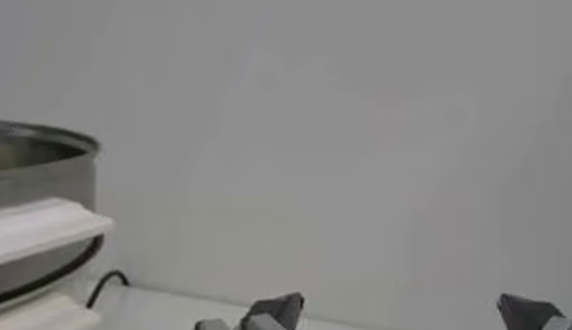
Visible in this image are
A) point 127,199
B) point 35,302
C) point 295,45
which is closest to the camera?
point 35,302

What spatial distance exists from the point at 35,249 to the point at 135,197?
41.4 cm

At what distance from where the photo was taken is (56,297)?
1.112ft

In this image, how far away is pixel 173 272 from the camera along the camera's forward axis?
682 mm

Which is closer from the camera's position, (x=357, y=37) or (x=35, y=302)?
(x=35, y=302)

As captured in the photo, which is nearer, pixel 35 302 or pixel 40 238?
pixel 40 238

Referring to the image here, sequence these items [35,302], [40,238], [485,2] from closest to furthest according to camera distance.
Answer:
[40,238]
[35,302]
[485,2]

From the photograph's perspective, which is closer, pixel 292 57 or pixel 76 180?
pixel 76 180

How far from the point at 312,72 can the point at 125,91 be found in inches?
9.54

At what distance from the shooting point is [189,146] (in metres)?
0.66

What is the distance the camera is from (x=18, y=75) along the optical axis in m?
0.73

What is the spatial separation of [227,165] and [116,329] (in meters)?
0.21

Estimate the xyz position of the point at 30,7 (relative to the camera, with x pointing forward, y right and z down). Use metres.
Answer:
(0.717, -0.312, -0.196)

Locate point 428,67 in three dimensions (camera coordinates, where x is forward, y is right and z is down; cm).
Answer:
(53.3, 15.1, -10.3)

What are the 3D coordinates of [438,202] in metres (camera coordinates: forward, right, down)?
(0.546, 0.166, 0.040)

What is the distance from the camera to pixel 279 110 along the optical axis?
60.7 cm

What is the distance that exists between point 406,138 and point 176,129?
281mm

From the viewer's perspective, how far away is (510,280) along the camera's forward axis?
0.52 meters

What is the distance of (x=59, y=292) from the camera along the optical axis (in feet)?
1.14

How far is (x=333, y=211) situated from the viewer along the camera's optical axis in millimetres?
594

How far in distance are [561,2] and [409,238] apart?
29.0 cm

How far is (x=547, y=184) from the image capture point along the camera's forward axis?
49.8cm

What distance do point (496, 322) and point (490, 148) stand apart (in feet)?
0.63
